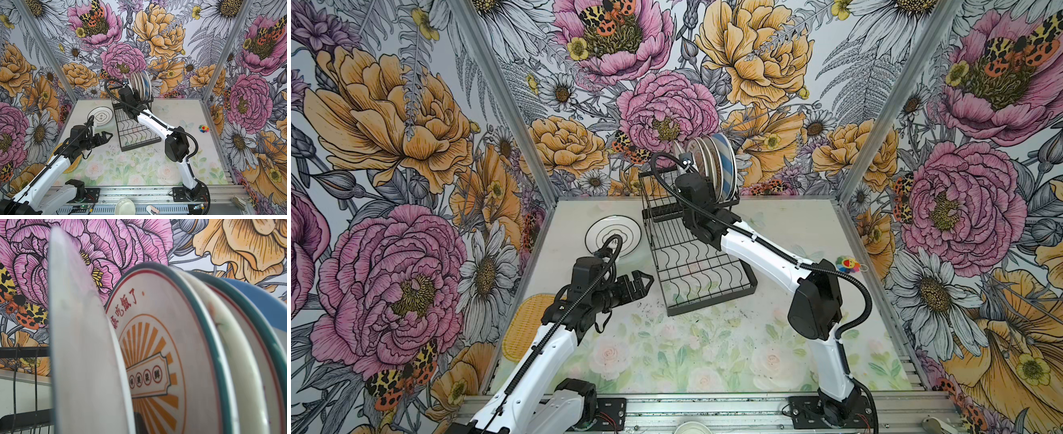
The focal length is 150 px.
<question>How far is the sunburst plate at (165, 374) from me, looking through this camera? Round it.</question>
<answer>About 10 cm.</answer>
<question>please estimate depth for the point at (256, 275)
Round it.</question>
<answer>About 35 cm.</answer>
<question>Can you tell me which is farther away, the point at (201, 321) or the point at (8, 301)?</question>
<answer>The point at (8, 301).</answer>
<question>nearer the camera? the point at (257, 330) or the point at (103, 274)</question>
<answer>The point at (257, 330).</answer>
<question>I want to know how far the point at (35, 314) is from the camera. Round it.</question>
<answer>About 33 cm.</answer>
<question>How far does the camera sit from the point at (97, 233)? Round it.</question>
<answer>About 27 cm.</answer>
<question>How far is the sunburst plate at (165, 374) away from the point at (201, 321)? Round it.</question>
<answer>About 4 cm.</answer>
